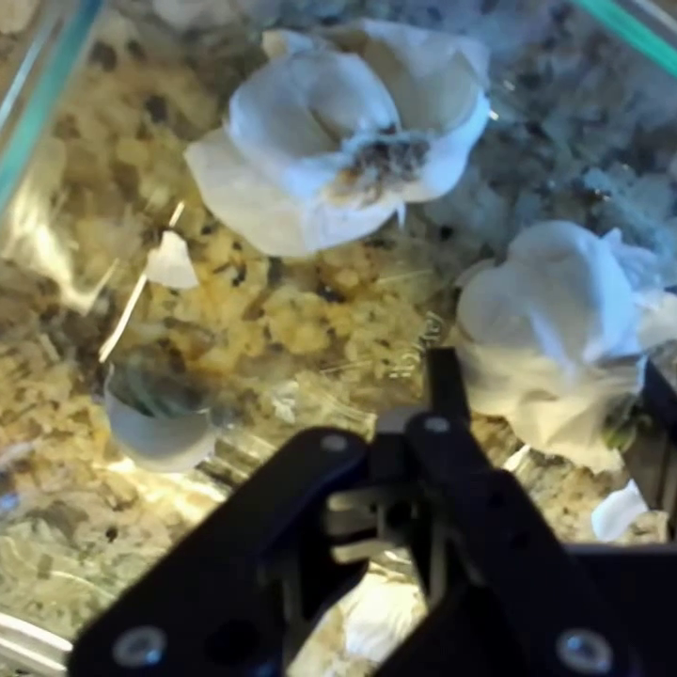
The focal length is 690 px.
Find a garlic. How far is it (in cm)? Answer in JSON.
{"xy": [357, 118], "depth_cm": 13.0}
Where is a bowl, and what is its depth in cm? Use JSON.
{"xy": [7, 515], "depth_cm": 19.5}
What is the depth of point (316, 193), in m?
0.131
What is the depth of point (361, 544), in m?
0.120
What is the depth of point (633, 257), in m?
0.169
